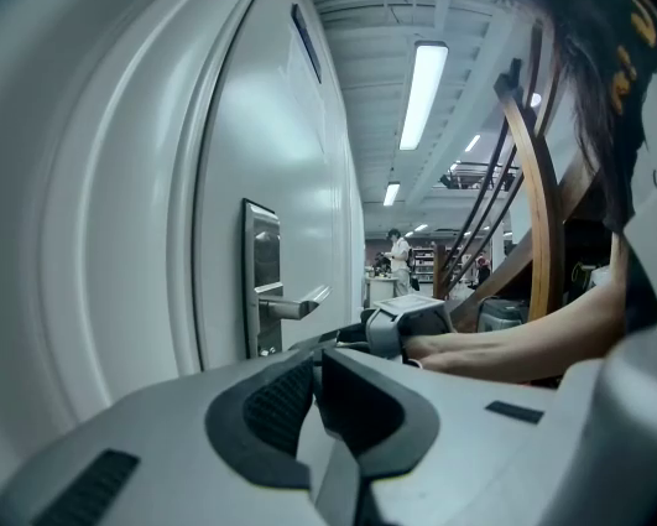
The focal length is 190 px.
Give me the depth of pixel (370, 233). approximately 412.5 centimeters
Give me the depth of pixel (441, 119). approximately 159.8 centimeters
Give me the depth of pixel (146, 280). approximately 8.5 centimeters
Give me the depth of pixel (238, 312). approximately 18.2 centimeters
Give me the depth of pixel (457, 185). approximately 374.0 centimeters
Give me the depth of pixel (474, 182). approximately 352.3 centimeters
